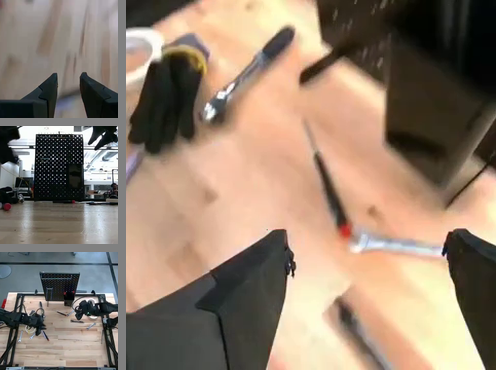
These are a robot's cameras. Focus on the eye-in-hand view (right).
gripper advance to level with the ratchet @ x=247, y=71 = 0.393 meters.
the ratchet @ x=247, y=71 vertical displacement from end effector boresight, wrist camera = Up: 0.042 meters.
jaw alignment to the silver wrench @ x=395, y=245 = Right: 0.048 meters, down: 0.127 meters.
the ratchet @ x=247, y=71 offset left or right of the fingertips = Left: 0.141 meters.
